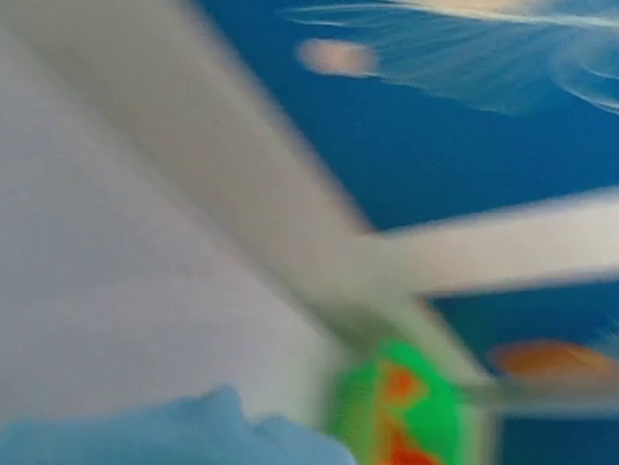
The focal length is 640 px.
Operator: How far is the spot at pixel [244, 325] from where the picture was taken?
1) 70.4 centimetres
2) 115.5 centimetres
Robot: 1
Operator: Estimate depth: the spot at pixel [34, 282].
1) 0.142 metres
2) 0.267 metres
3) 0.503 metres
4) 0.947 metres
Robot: 3
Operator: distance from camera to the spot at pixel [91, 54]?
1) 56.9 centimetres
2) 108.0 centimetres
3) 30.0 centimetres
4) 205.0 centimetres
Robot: 1
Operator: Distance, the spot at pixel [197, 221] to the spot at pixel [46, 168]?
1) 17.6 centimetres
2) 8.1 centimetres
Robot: 1
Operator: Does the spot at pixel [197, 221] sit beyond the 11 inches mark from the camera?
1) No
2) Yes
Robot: 2
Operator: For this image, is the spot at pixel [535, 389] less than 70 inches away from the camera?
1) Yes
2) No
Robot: 1
